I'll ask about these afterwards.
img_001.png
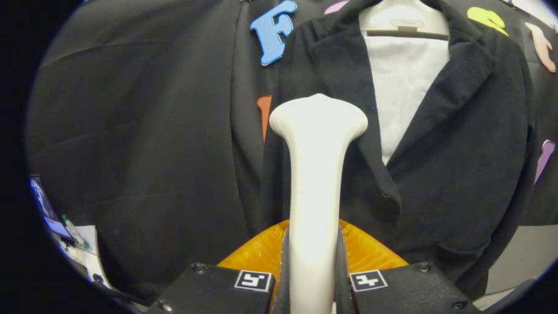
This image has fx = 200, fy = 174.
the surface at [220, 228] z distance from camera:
0.97 m.
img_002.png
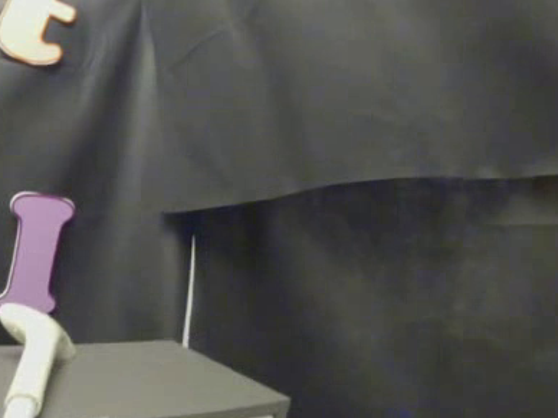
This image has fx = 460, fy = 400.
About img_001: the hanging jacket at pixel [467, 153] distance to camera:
0.14 m.
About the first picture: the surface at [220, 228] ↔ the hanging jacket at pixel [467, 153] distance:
1.08 m.
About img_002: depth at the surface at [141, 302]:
0.95 m.
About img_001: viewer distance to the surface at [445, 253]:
0.16 m.
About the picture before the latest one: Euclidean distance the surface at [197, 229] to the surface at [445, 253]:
0.99 m.
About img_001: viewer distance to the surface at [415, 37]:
0.17 m.
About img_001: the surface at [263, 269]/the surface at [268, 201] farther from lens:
The surface at [268, 201].
